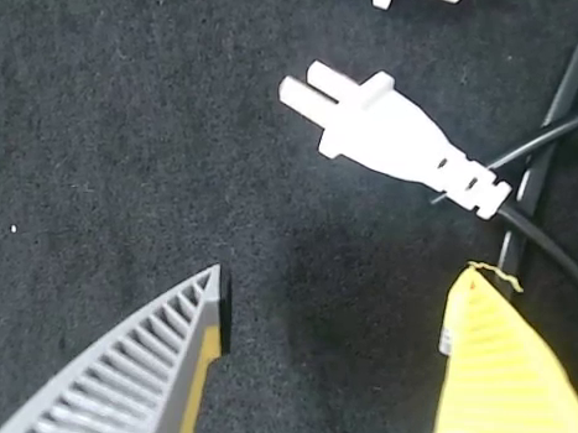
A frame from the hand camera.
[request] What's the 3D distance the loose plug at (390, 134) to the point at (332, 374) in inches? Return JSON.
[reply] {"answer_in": 2.4}
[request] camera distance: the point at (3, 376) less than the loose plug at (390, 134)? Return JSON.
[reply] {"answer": false}
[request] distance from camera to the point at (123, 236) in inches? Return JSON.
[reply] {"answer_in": 6.2}
